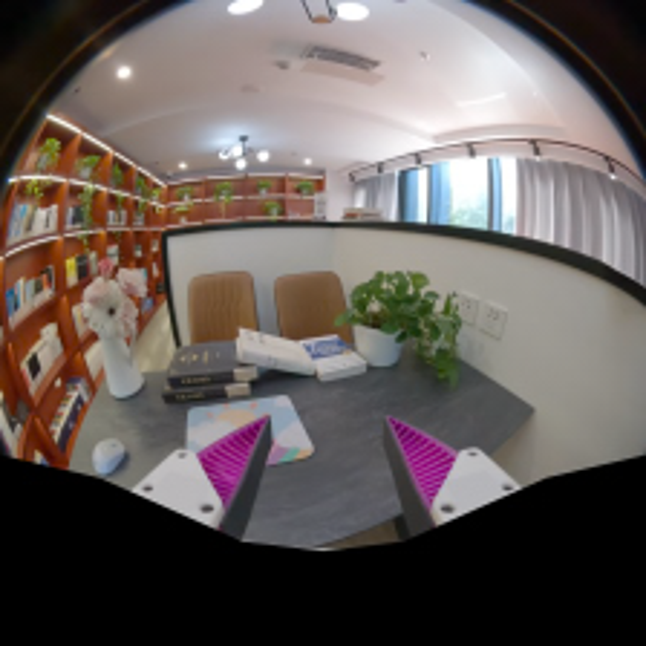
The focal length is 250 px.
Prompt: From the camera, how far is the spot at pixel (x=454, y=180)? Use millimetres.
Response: about 2453 mm

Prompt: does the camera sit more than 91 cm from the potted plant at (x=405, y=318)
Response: no

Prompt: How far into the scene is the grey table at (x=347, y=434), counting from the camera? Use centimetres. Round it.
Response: about 49 cm

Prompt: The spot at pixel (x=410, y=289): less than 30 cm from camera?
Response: no

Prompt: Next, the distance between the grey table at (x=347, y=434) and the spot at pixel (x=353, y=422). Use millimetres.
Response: about 39 mm

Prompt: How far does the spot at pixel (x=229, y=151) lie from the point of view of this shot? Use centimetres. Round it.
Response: about 217 cm

